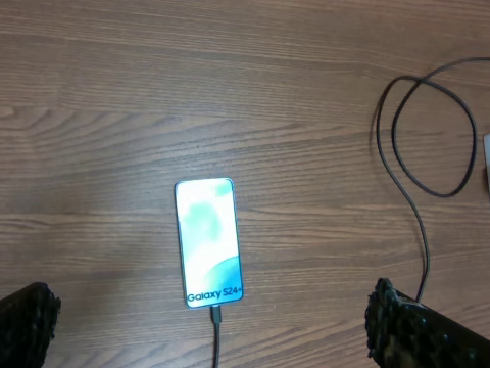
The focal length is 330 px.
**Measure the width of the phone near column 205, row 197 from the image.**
A grasp on the phone near column 205, row 197 requires a jaw opening of about 2.9 in.

